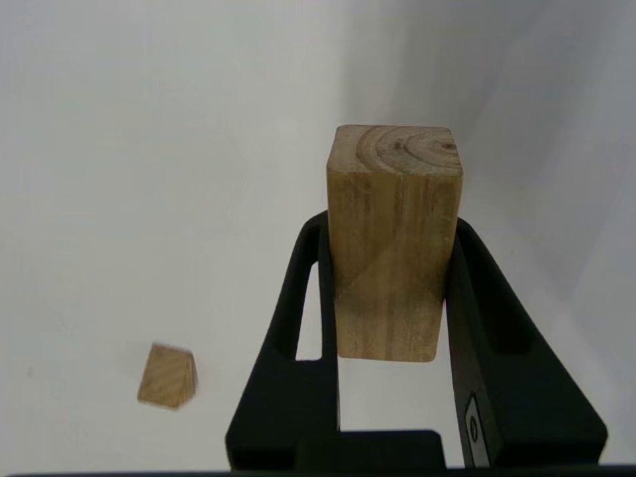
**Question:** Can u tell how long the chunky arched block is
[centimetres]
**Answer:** ~6.4 cm.

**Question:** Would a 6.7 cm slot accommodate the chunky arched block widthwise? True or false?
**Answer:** True.

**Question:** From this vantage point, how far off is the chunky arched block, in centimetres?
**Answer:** ~10.1 cm.

